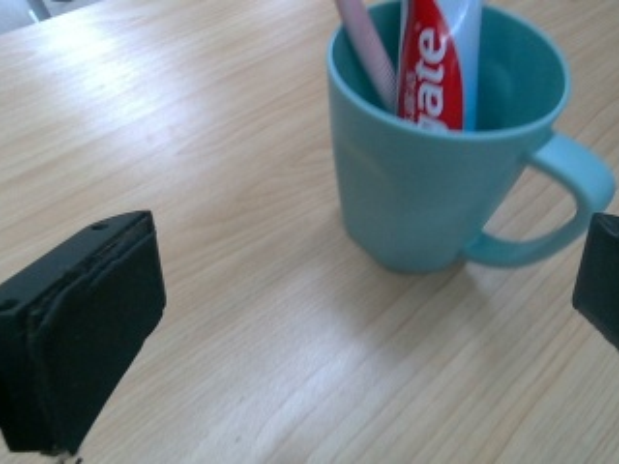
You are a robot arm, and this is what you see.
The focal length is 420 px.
Query: The handle at (592,176) and the tube at (438,66): which of them is farther from the lens?
Result: tube
Query: Which lies at the greater depth: the spot at pixel (244,122) or the mug at (436,182)?
Result: spot at pixel (244,122)
Query: Estimate how far from the lens the spot at pixel (353,325) is. Answer in centimeters. Number only.
Result: 19.8
Query: What's farther from the viewpoint: the spot at pixel (554,101) or the spot at pixel (490,348)?
Result: spot at pixel (490,348)
Query: Using depth, how far is the handle at (592,176) from the tube at (438,66), in centimeters? Number only.
Result: 6.5
Query: Does the spot at pixel (14,211) lie farther from the camera than the spot at pixel (532,385)?
Result: yes
Query: How far off is the mug at (436,182) from the spot at pixel (244,122), in centimeters? Number only.
Result: 16.9
Query: Check whether the distance from the camera to the spot at pixel (128,70) exceeds 60 cm.
Result: no
